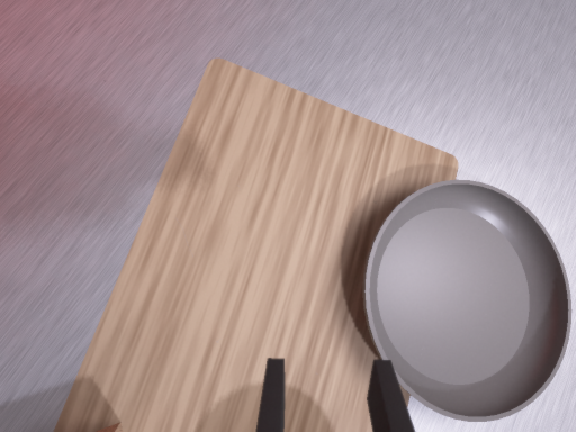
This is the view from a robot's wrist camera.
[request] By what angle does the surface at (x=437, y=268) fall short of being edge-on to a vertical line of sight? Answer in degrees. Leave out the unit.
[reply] 90
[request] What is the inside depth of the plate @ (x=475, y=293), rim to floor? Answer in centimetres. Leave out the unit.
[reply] 2
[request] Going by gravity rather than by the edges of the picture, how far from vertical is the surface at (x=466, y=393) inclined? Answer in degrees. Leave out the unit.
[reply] 56
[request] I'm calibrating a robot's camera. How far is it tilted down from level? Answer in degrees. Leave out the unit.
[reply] 75
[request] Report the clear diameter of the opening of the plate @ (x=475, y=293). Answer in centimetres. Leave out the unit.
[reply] 16
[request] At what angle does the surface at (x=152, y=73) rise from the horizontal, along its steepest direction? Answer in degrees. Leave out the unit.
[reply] 0
